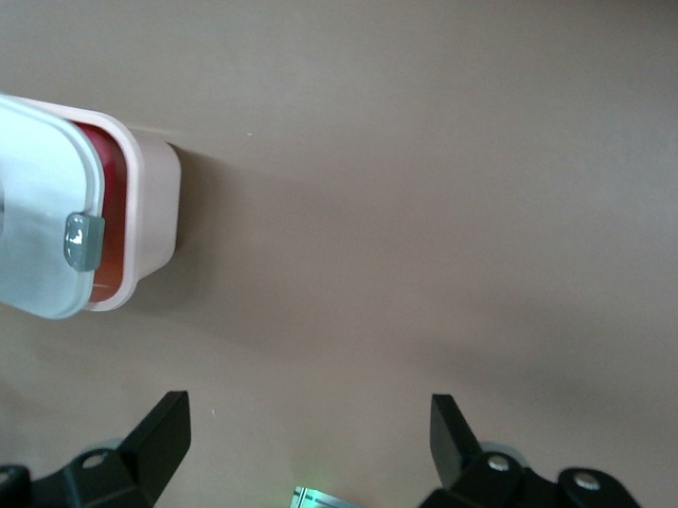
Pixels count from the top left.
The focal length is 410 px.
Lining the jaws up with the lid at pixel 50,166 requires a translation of 29 cm to the left and 12 cm up.
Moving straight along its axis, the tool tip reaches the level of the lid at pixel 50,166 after 28 cm.
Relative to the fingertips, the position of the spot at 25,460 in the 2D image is lower.
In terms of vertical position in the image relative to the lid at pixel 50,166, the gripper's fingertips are further down.
